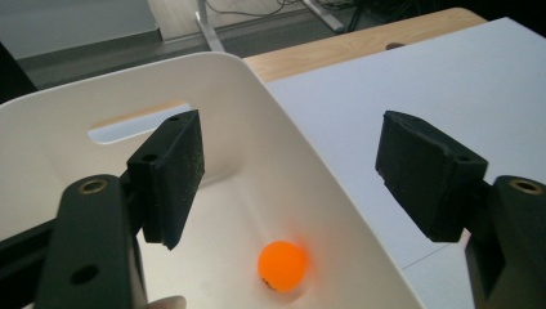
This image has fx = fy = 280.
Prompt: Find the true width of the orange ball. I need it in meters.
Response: Approx. 0.042 m

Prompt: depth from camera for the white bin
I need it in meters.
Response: Approx. 0.210 m

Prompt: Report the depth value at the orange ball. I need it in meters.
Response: Approx. 0.241 m

